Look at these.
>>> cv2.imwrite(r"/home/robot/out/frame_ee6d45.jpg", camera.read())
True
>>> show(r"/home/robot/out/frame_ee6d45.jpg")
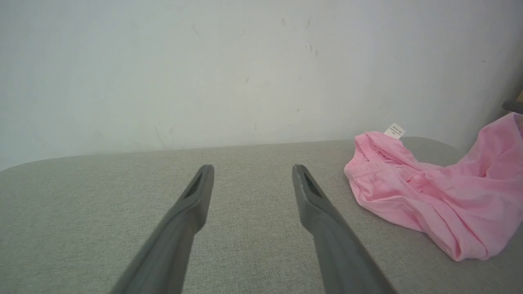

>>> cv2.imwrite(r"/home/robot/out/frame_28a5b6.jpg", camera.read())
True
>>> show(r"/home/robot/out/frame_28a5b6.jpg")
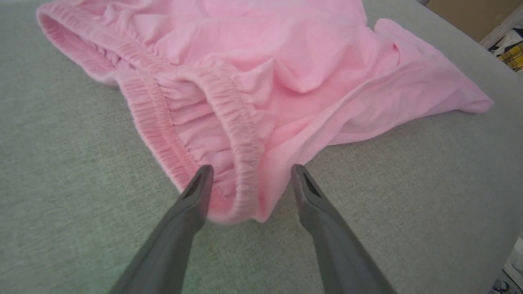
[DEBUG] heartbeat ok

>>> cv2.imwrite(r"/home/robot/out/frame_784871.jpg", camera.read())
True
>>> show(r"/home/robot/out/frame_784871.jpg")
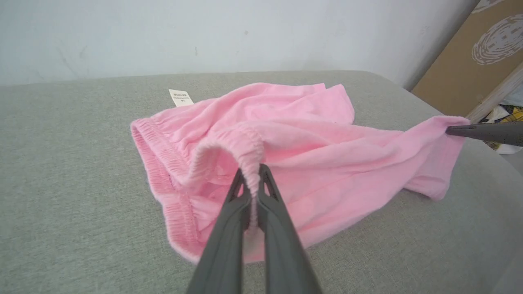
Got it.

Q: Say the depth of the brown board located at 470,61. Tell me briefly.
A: The depth is 73.1 centimetres.
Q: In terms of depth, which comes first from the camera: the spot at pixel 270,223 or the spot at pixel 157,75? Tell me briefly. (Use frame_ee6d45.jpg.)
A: The spot at pixel 270,223 sits closer.
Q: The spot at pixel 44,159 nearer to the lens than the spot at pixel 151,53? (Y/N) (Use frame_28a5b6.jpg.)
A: Y
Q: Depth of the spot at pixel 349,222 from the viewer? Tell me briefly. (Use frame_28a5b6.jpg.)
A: I'd say 12.5 centimetres.
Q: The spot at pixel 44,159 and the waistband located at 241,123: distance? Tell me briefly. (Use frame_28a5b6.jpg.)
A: About 10.9 centimetres.
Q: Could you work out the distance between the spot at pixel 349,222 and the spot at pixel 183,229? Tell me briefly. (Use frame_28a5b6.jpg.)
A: Best guess: 10.1 centimetres.
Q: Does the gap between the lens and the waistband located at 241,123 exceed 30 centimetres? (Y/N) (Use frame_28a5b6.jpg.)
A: N
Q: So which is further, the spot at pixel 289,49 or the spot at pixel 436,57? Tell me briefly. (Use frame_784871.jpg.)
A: I think the spot at pixel 436,57.
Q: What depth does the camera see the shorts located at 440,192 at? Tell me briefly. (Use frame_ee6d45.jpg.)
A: 26.1 centimetres or so.
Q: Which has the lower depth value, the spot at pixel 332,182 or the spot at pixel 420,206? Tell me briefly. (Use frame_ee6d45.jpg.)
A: Pretty sure it's the spot at pixel 420,206.
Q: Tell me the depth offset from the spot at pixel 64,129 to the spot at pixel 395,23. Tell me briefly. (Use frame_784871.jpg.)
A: Something like 46.5 centimetres.
